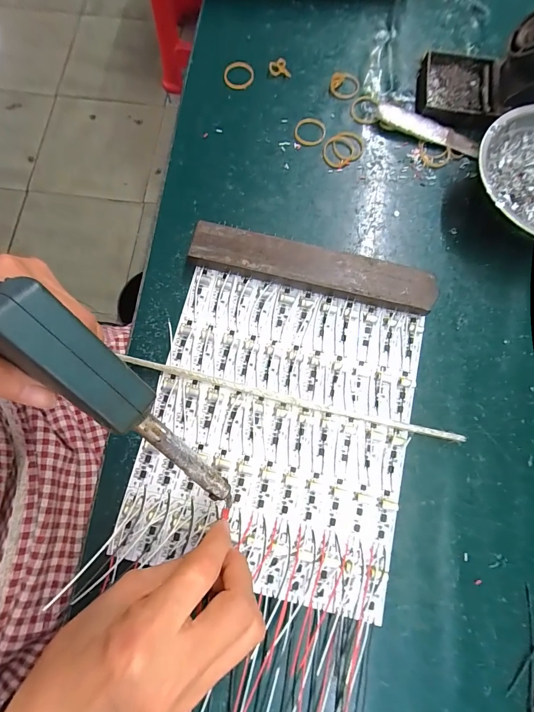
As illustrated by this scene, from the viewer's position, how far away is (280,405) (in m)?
0.257

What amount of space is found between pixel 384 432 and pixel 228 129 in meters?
0.306

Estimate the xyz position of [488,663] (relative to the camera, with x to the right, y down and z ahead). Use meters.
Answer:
(0.152, 0.212, 0.226)

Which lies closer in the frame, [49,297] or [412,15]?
[49,297]

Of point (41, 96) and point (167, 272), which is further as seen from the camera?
point (41, 96)

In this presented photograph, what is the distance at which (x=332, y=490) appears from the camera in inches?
9.65

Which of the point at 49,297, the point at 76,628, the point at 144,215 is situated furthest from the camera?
the point at 144,215

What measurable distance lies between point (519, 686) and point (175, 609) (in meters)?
0.245

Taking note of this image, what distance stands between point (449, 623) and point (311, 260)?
11.10 inches

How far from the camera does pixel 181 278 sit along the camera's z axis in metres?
0.278

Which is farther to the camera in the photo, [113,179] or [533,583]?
[113,179]

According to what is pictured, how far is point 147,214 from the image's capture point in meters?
1.080

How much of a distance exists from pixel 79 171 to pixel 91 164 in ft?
0.176

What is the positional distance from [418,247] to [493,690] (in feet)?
1.074

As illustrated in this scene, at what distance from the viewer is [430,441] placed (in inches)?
9.99

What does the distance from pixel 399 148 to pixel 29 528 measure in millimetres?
461

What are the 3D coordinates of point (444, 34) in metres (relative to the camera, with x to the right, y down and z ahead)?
(0.175, -0.317, 0.325)

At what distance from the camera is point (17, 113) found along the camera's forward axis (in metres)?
1.235

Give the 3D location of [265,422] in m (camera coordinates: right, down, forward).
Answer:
(-0.001, 0.051, 0.254)

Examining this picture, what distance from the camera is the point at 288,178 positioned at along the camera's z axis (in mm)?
296

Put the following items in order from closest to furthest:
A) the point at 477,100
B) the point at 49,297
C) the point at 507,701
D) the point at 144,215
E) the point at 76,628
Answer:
1. the point at 49,297
2. the point at 76,628
3. the point at 507,701
4. the point at 477,100
5. the point at 144,215

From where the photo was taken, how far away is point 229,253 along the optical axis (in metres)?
0.266

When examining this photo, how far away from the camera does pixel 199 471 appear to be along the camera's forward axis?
20.0cm
